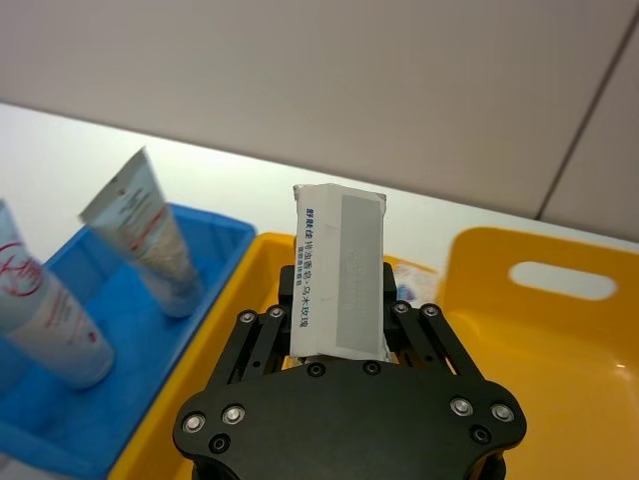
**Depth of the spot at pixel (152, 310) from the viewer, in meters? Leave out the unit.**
0.404

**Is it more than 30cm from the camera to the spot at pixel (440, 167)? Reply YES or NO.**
YES

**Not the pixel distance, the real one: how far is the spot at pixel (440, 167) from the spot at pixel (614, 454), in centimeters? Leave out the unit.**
32.8

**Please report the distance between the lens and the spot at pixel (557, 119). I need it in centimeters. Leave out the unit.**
39.6

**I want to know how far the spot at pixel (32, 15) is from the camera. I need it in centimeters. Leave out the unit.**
55.6

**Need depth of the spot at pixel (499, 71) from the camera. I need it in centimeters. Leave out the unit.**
38.4

